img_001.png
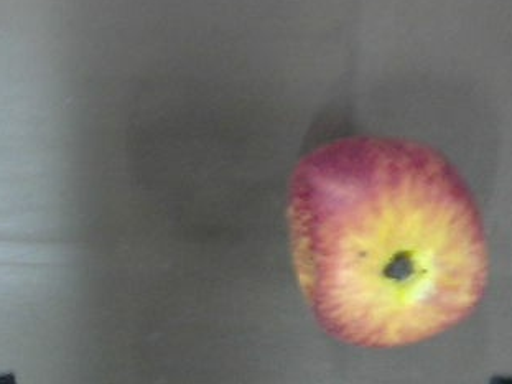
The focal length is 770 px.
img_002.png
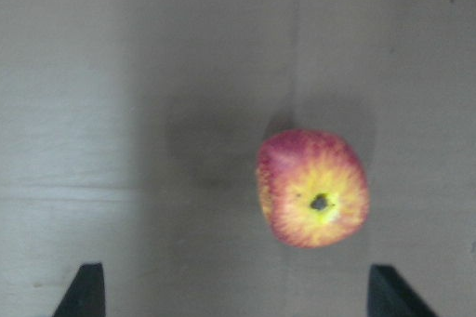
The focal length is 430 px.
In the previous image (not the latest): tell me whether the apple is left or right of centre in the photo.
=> right
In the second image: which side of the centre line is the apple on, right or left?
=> right
